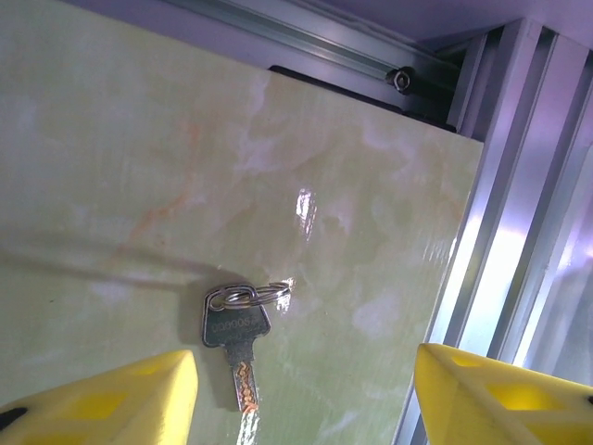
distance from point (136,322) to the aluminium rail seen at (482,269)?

about 144 mm

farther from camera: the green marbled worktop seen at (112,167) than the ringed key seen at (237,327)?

no

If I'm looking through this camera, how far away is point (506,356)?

about 180 mm

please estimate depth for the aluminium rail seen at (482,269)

about 163 mm

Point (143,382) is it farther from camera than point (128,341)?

no

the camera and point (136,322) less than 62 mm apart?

no

